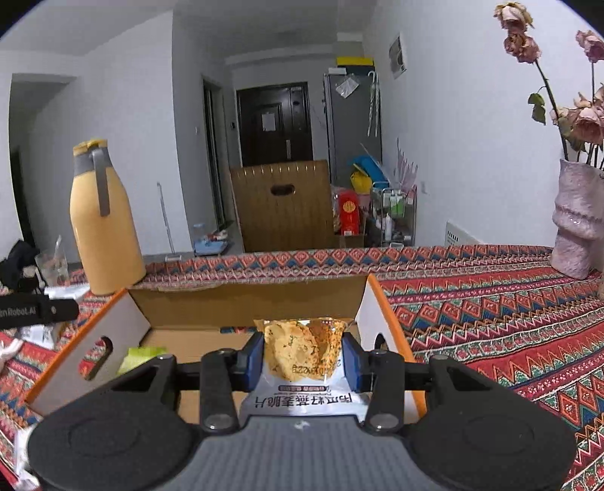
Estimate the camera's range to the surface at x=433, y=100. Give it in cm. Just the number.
126.2
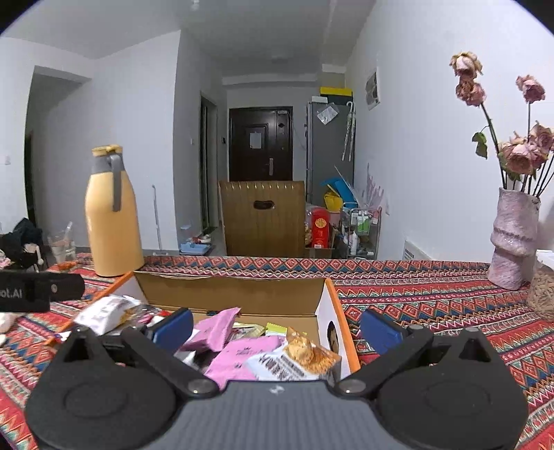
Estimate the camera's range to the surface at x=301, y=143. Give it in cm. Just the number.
445.9
